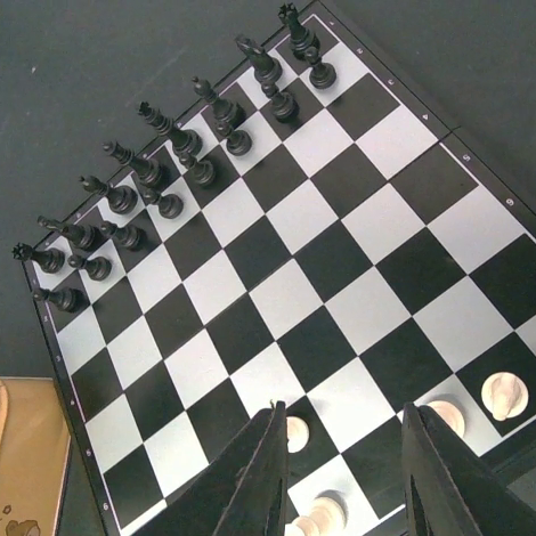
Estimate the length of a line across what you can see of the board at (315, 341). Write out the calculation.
Actual span ≈ 27.1 cm
Edge pixels: (104, 527), (501, 179)
Apparent span = √((501 − 104)² + (527 − 179)²) = 528 px
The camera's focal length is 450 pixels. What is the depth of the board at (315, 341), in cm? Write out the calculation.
Depth = focal length × actual span / apparent span = 450 × 27.1 / 528 = 23.1 cm
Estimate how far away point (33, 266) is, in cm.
30.9
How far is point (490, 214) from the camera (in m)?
0.206
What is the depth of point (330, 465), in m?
0.202
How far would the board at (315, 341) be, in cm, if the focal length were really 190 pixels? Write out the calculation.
Depth = focal length × actual span / apparent span = 190 × 27.1 / 528 = 9.8 cm
